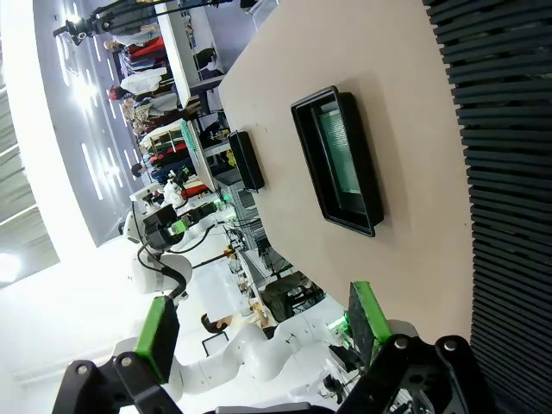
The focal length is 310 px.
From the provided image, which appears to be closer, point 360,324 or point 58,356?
point 360,324

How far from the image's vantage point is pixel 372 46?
281 mm

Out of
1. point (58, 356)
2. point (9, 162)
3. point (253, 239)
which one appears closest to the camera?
point (253, 239)

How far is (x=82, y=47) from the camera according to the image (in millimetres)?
5239

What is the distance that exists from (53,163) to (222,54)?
272.3cm

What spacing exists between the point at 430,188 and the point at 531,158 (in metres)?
0.139

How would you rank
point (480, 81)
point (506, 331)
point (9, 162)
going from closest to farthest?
1. point (480, 81)
2. point (506, 331)
3. point (9, 162)

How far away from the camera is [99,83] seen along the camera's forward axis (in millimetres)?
5796

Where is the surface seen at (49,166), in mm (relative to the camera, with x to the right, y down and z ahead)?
(-3088, -649, 3402)

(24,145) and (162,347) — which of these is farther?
(24,145)

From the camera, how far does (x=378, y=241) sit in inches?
16.85

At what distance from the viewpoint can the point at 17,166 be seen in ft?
10.660

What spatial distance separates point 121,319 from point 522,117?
478.3cm

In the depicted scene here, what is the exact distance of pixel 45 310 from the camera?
11.562ft

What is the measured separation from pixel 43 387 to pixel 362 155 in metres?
5.617

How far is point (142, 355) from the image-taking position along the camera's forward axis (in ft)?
0.309

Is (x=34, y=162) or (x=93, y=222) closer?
(x=34, y=162)

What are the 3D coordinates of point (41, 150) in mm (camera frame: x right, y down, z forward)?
(-3202, -862, 3323)

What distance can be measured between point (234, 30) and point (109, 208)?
3.755 m

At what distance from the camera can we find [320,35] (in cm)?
35.6

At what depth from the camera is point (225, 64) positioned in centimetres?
369.7

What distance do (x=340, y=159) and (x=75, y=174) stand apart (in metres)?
4.614

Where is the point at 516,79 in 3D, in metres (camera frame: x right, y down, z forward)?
(0.155, -0.087, 0.146)
